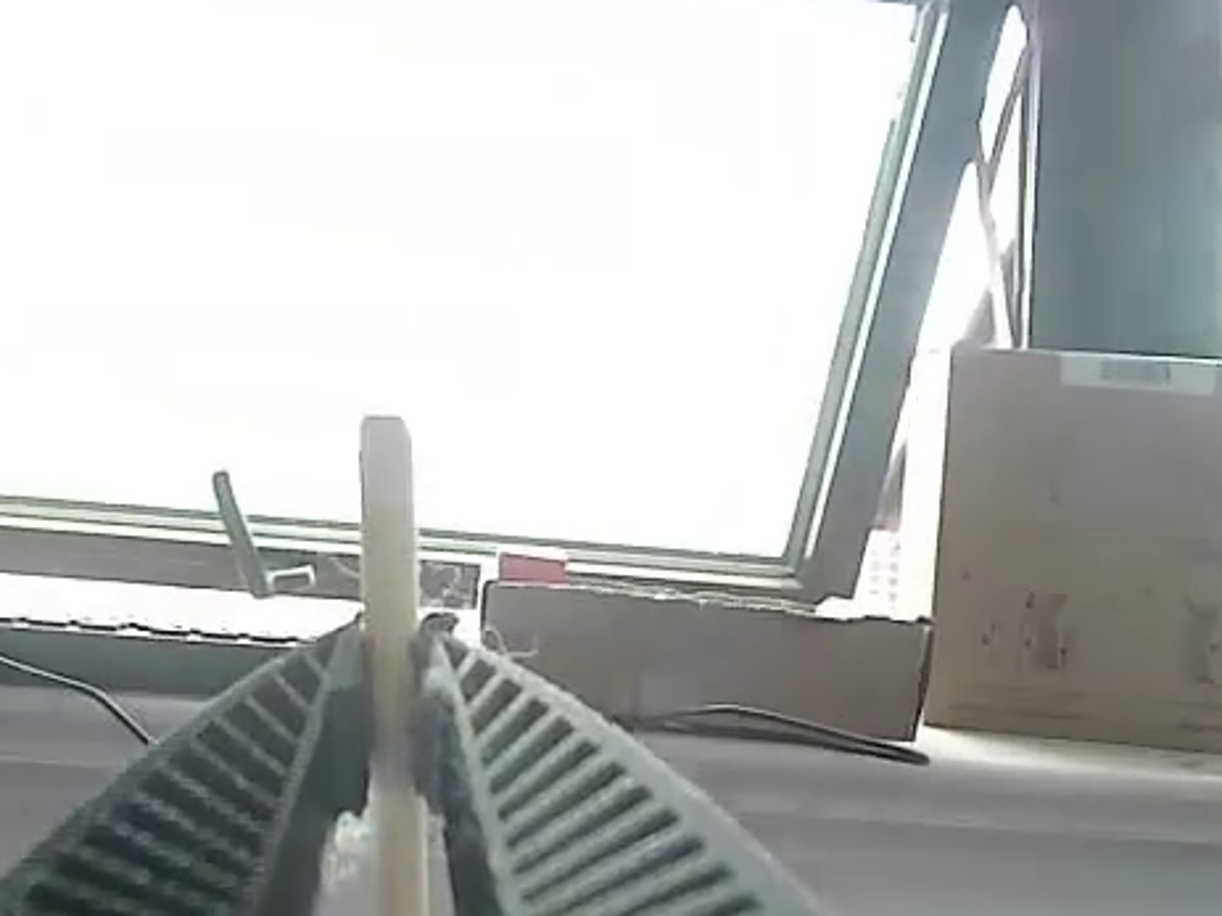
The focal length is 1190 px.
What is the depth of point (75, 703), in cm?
47.0
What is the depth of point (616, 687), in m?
0.49
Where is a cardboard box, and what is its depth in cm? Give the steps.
Position in the image: (1117, 555)
Endpoints: (1105, 744), (1114, 356)
Apparent size = √((1114 - 1105)² + (744 - 356)²) = 388 px
Physical size ≈ 18.2 cm
Distance = focal length × physical size / apparent size = 1190 × 18.2 / 388 = 55.8 cm
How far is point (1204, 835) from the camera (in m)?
0.50
